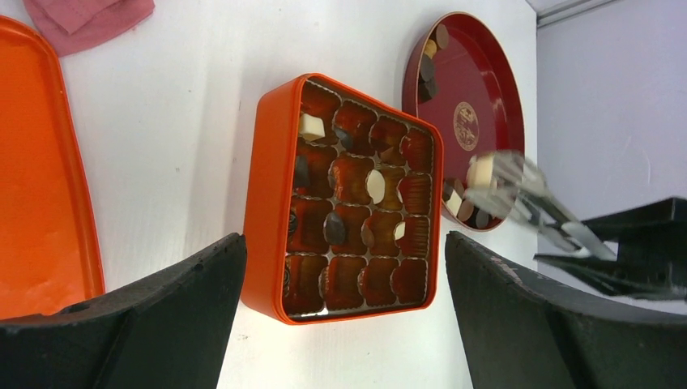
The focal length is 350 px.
- In the camera image, does the orange lid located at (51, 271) fail to be on the gripper's right?
- Yes
- To slide the orange lid away from the centre of the photo, which side of it should I push, left or right?
- Right
